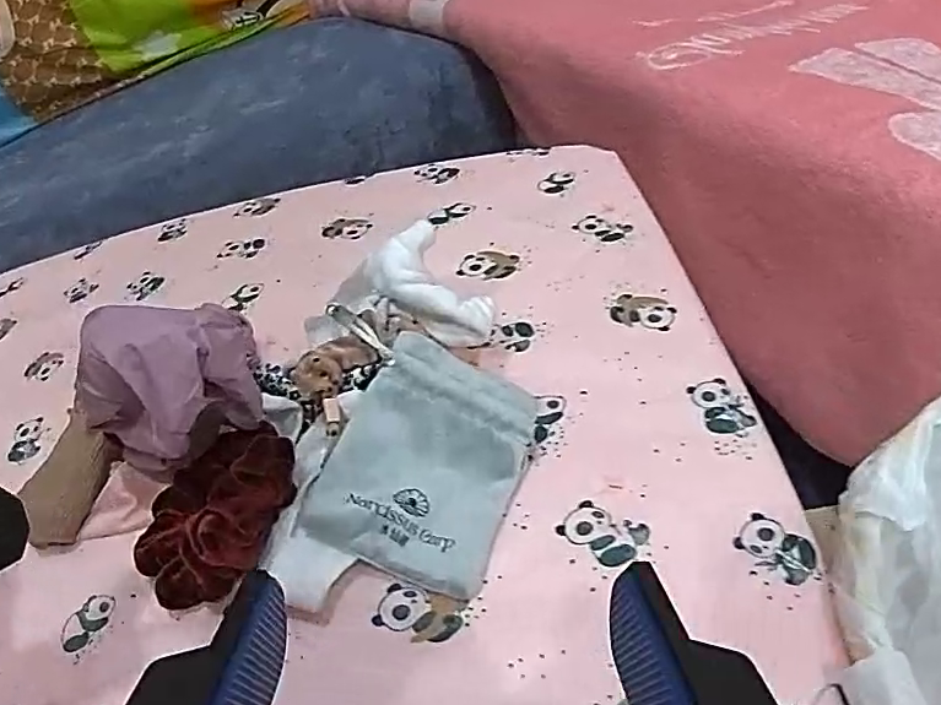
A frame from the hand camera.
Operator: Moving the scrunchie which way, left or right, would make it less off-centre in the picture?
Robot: right
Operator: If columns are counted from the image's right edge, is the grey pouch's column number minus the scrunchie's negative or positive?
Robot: negative
